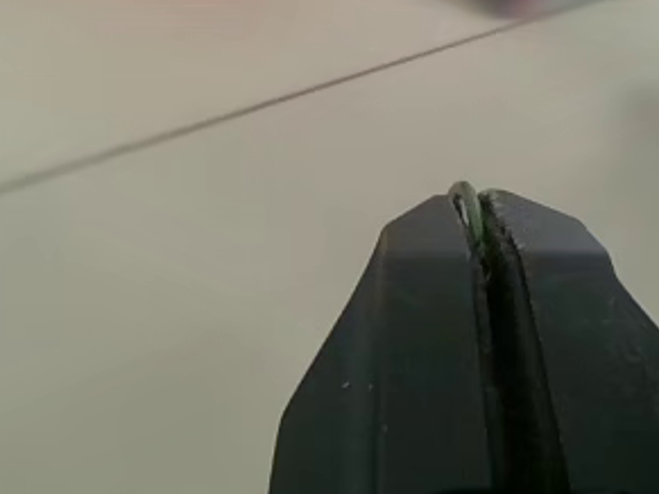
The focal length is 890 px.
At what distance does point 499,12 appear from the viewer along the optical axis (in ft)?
1.616

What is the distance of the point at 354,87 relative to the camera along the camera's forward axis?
39.6cm

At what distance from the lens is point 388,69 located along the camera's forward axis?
417mm

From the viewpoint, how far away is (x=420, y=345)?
0.218ft

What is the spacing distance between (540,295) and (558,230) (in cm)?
1.3

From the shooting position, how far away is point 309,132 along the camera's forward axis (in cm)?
36.2

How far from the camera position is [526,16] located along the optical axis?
49.9 centimetres

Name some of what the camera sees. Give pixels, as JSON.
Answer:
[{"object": "wiry green stem", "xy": [460, 193]}]

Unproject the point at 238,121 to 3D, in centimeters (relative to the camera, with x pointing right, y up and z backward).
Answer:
(-3.6, 5.0, -35.3)

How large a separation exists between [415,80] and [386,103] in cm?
3.2

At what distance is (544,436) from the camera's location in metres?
0.061

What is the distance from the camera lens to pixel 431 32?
1.494 ft

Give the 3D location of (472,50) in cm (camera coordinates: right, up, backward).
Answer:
(7.4, 10.2, -45.5)
